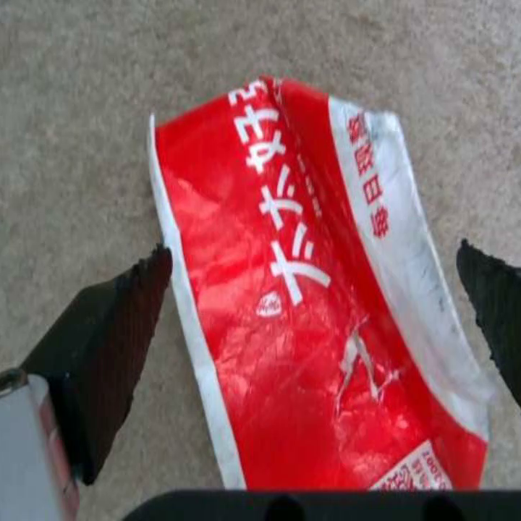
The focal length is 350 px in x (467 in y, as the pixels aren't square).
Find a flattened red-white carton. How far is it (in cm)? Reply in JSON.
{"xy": [303, 289], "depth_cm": 13.3}
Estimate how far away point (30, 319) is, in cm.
13.2
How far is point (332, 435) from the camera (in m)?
0.122
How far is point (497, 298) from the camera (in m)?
0.103
